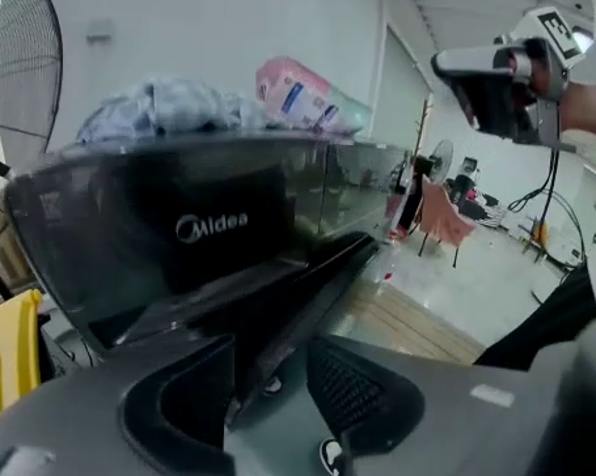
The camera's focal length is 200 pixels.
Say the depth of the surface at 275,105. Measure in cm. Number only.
37.0

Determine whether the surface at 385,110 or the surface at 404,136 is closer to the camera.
surface at 385,110

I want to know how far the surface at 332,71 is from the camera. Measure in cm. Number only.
106.7

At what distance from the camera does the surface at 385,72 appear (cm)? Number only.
177.0

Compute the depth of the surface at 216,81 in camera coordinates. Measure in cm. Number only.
64.8

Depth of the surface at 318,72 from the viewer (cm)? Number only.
99.6

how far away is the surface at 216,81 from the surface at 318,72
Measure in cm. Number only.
67.1

